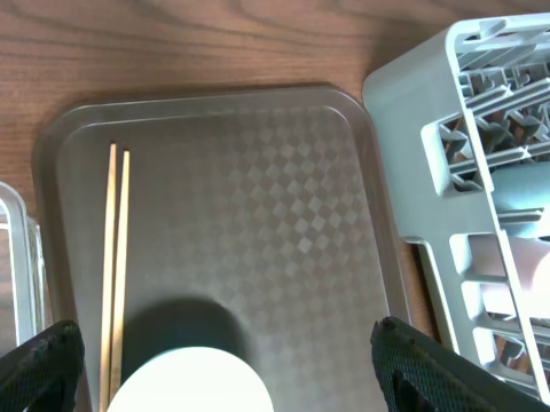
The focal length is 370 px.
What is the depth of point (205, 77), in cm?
33.3
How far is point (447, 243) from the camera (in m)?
0.318
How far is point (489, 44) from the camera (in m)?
0.336
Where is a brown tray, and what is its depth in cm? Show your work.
Location: (265, 270)
Edges: (47, 272), (396, 243)
Apparent size = √((396 − 47)² + (272 − 243)²) = 350 px
Real size ≈ 30.6 cm
Depth = focal length × real size ÷ apparent size = 370 × 30.6 ÷ 350 = 32.3 cm
